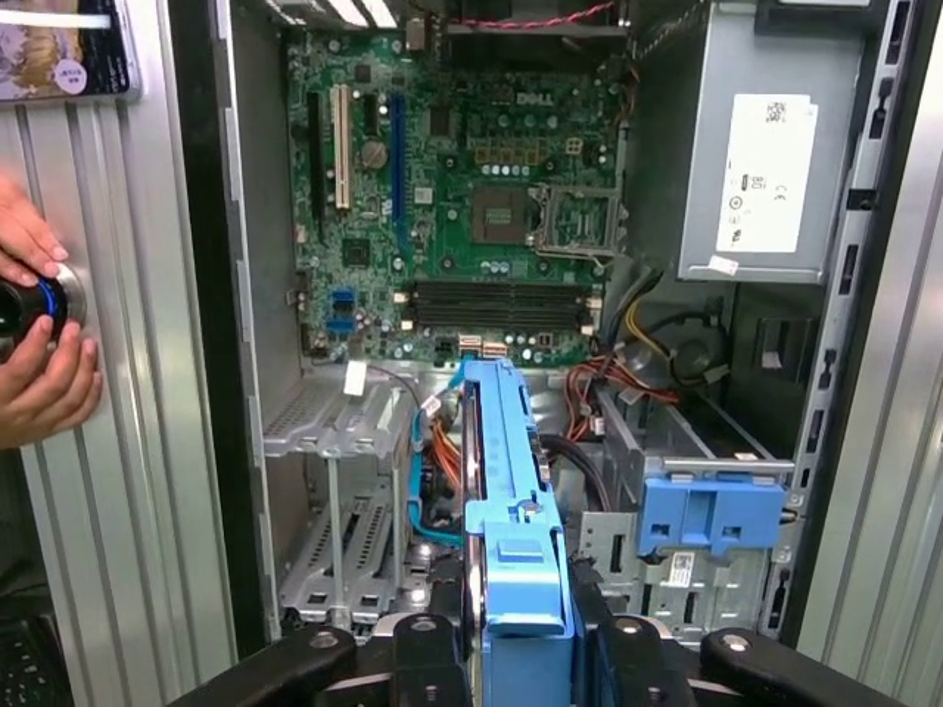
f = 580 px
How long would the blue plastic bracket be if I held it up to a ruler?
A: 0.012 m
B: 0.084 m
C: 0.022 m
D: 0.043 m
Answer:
B
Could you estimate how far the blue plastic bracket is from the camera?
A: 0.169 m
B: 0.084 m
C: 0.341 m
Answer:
C
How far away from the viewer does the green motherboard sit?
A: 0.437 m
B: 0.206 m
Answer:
A
